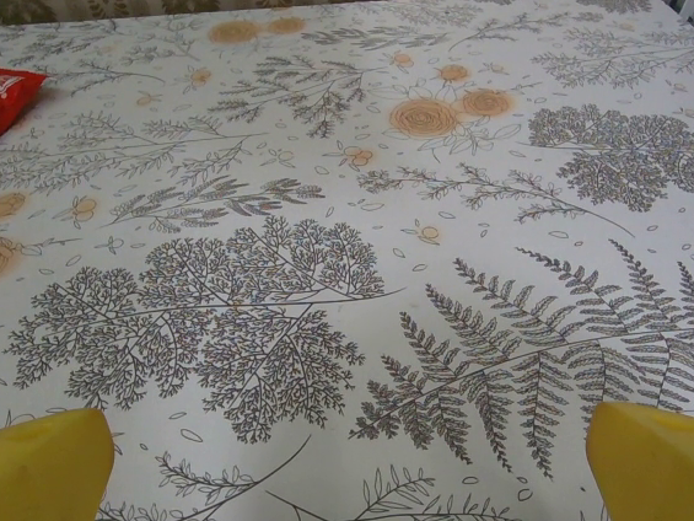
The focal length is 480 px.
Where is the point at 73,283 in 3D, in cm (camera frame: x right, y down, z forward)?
(-12.3, 1.0, 21.3)

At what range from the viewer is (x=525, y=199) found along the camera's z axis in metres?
0.24

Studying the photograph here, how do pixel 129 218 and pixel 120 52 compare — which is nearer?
pixel 129 218

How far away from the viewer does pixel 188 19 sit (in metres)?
0.38

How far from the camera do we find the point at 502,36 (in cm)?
34.6

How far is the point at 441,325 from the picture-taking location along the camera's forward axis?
193mm

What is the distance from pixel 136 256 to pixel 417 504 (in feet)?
0.52

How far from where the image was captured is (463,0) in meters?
0.39

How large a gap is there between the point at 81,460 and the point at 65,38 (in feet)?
1.30

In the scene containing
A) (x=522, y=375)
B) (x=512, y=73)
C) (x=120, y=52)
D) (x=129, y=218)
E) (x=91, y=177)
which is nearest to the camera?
(x=522, y=375)

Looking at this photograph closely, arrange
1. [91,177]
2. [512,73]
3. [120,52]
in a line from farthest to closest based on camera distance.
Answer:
[120,52], [512,73], [91,177]

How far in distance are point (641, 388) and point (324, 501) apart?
119mm

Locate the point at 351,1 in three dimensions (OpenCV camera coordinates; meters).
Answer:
(0.004, -0.225, 0.409)

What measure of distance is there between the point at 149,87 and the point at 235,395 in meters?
0.24

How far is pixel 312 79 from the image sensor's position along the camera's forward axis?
1.037ft

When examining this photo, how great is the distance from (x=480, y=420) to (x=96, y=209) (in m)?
0.21

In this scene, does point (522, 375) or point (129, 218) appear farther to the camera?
point (129, 218)

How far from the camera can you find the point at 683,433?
0.253 ft

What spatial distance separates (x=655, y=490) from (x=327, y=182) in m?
0.20

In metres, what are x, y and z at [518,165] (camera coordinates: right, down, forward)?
(0.091, -0.051, 0.253)

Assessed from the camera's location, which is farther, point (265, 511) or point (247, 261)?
point (247, 261)

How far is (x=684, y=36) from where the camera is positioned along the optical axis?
0.34 meters

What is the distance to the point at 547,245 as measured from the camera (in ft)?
0.71
